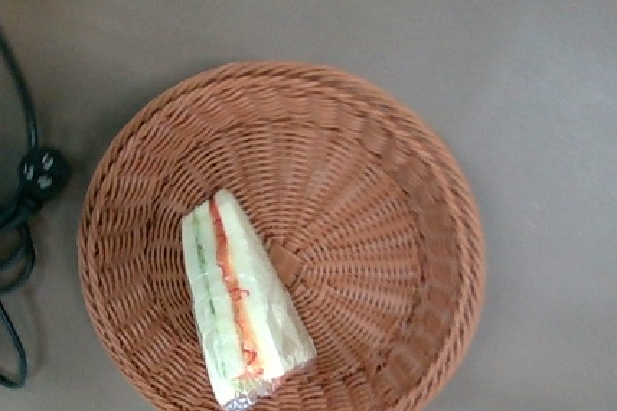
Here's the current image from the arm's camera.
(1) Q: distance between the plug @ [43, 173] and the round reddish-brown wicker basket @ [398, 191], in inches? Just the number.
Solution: 11
